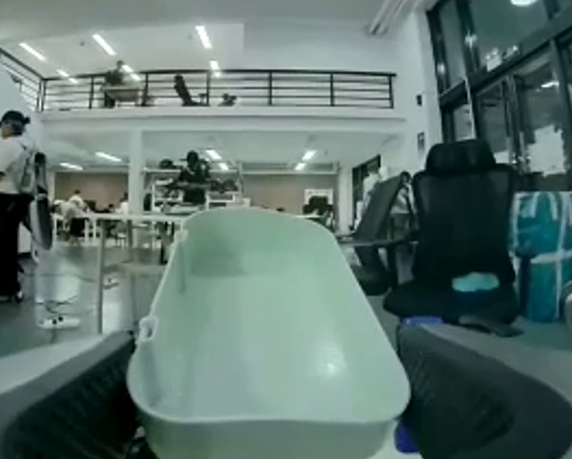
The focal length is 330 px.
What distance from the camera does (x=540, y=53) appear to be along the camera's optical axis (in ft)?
9.234

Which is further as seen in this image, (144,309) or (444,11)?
(444,11)

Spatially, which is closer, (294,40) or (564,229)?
(564,229)

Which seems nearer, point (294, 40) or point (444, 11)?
point (444, 11)

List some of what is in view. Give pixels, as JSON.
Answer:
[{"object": "tub", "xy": [266, 336]}]

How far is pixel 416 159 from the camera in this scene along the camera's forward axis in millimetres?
5559

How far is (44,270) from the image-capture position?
3.279m

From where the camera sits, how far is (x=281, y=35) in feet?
18.682

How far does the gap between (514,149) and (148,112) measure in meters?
5.490

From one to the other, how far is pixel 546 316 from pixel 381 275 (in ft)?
4.657

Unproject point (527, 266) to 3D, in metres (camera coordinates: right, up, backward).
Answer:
(0.913, -0.166, -1.120)

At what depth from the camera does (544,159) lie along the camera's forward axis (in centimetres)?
308.9

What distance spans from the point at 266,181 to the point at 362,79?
9.147 feet

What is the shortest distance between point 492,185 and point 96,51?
798.0 cm

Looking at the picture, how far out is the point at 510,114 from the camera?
3458mm

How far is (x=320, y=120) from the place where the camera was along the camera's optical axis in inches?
218.73

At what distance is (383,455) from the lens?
1.249 ft

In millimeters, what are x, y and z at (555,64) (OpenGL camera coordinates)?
(2837, 1580, -2610)
